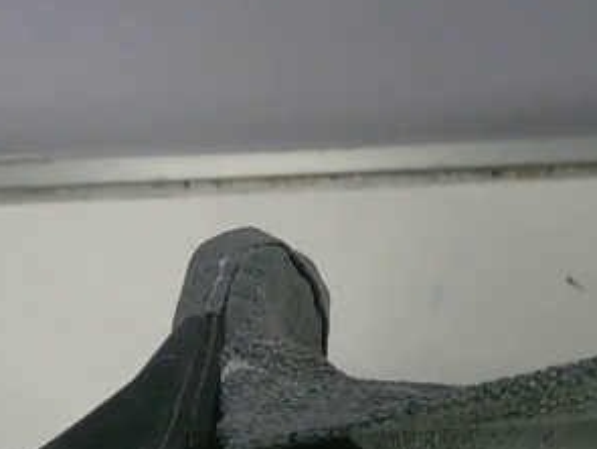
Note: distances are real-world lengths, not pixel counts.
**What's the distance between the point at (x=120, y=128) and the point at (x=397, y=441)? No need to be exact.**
466 mm

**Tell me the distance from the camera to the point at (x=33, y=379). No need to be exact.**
504 mm

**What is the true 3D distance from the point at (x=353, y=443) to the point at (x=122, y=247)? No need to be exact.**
463 mm

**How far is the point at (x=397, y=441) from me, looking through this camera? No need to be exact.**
91 mm

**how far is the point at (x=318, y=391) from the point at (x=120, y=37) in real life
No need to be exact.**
362 mm

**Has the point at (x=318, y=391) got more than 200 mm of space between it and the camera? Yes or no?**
no

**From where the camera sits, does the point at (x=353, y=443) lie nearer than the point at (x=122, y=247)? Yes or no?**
yes

